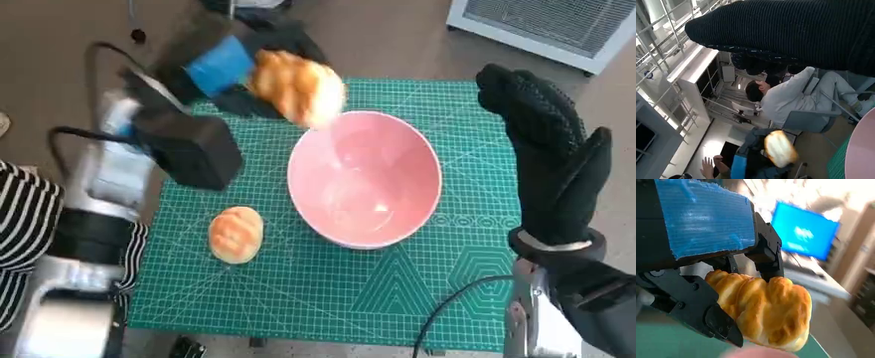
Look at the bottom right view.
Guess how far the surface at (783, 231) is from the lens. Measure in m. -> 1.056 m
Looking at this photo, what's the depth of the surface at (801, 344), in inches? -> 4.3 in
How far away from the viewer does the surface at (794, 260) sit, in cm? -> 119.8 cm
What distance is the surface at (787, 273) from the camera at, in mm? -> 962 mm
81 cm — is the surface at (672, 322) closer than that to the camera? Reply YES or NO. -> YES
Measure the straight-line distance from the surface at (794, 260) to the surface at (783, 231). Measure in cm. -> 27.6 cm
